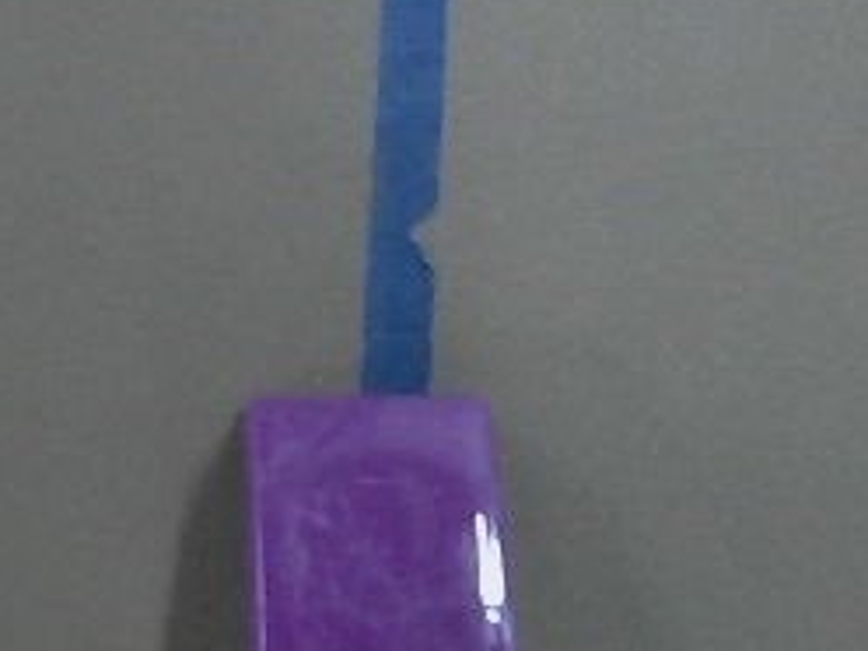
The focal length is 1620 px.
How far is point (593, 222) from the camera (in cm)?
23.0
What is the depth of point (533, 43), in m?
0.234
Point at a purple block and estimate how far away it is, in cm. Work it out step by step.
Location: (376, 509)
Endpoints: (257, 615), (509, 606)
Size in pixels = sqrt((509 - 257)**2 + (615 - 606)**2) = 252 px
True size ~ 3.0 cm
Distance = focal length * true size / size in pixels = 1620 * 3.0 / 252 = 19.3 cm
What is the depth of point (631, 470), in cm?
22.4
